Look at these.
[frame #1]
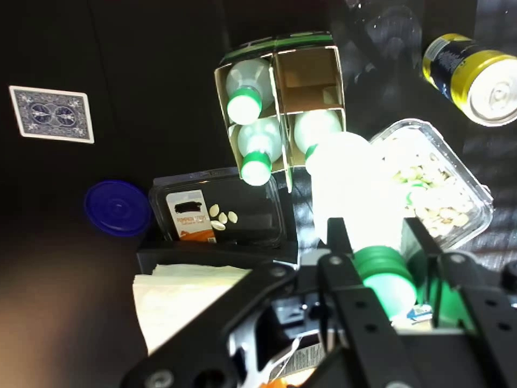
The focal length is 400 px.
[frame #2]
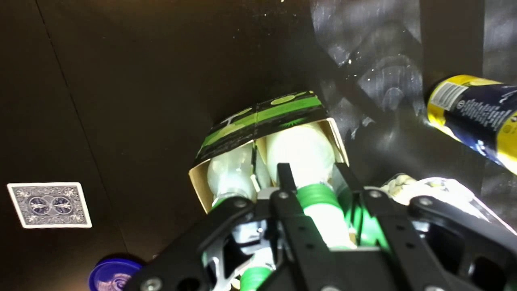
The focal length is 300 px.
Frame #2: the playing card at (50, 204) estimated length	92 mm
